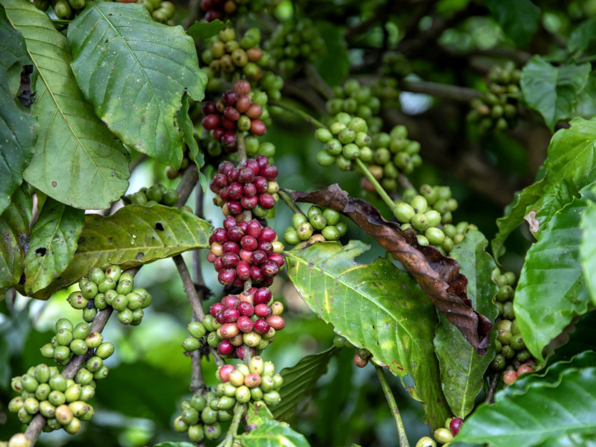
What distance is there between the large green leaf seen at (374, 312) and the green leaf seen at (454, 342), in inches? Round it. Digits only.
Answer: 3
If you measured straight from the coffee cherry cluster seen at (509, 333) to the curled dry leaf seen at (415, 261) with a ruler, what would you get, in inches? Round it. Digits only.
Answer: 4
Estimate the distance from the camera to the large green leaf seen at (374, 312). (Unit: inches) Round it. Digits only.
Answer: 25
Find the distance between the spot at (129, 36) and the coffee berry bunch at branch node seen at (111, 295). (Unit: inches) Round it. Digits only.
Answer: 8
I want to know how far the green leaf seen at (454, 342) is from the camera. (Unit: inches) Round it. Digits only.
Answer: 25
